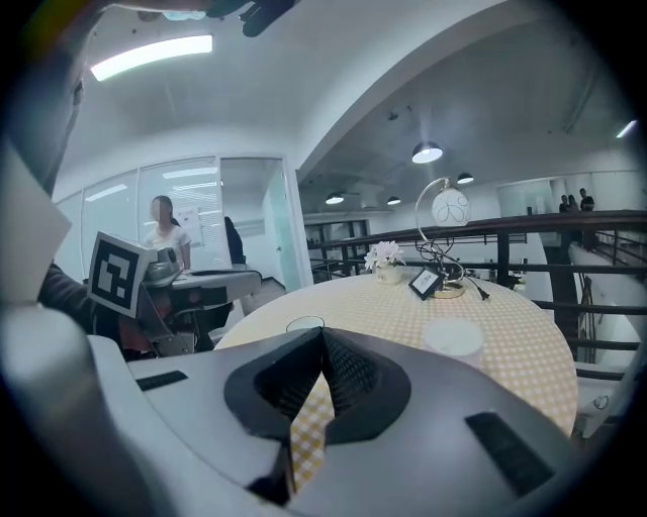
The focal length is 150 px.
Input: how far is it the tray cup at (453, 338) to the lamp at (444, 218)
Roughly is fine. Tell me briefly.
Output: That's roughly 0.4 m.
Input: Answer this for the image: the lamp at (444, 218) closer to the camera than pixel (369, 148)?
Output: yes
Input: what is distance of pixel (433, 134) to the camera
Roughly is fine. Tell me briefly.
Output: Maybe 2.2 m.
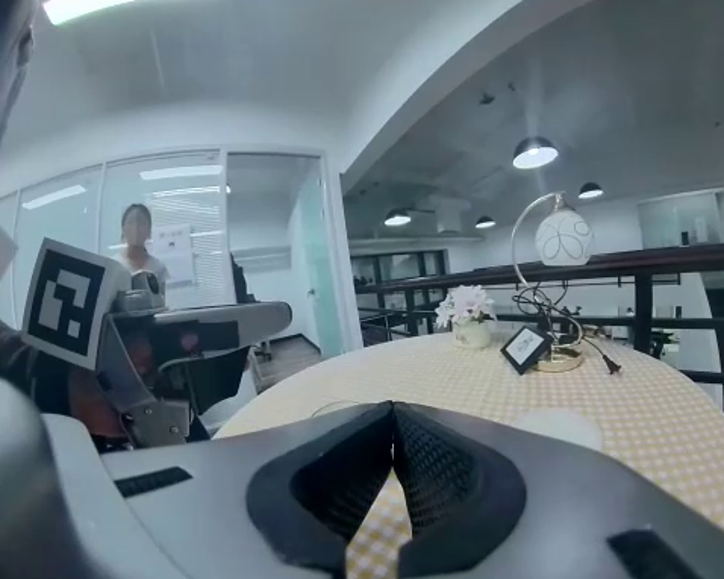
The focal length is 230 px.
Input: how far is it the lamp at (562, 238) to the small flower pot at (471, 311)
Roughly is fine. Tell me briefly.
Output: That's roughly 0.3 m.
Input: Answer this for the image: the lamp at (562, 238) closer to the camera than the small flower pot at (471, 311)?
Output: yes
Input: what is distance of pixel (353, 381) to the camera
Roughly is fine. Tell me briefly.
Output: Maybe 0.6 m.
